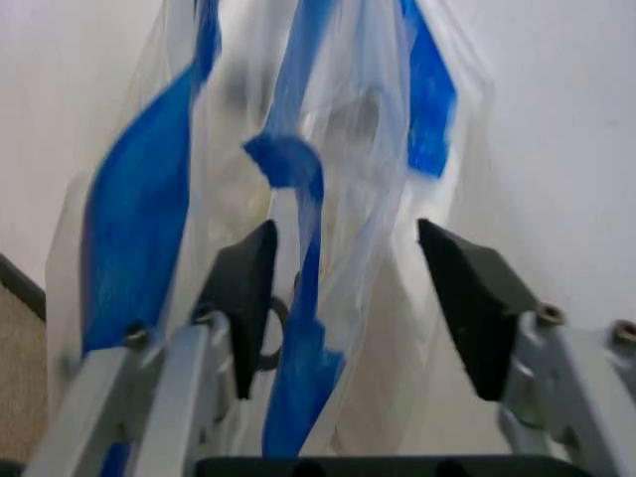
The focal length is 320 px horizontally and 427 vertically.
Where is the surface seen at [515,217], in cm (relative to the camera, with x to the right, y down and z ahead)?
(16.0, -1.5, 25.3)

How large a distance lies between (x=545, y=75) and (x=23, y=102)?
0.70m

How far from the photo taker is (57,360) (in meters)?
0.56

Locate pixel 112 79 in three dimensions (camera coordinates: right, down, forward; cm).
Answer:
(-26.2, -15.9, 41.6)

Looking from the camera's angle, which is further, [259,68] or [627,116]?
[259,68]

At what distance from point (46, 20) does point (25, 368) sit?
42.6 centimetres

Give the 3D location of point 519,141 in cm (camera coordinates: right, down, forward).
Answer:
(15.6, -5.8, 24.2)

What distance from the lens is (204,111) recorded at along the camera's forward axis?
0.33m

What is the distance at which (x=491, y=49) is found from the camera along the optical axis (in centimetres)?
23.8

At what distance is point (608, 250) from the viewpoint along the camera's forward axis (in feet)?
0.76

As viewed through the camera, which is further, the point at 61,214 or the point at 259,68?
the point at 61,214

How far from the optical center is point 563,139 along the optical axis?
23.1 cm

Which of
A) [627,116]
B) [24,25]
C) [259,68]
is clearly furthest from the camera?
[24,25]

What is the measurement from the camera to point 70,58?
0.45m

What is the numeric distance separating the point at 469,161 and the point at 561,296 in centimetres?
10.7

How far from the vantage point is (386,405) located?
1.079 feet

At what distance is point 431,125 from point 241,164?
0.603ft

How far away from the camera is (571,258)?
0.796 feet

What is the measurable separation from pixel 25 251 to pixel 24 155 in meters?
0.16

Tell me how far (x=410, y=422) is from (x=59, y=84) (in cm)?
58.3

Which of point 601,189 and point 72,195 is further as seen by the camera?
point 72,195

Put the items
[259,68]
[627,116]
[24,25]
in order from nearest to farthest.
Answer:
1. [627,116]
2. [259,68]
3. [24,25]

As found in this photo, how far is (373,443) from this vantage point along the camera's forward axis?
0.34 metres
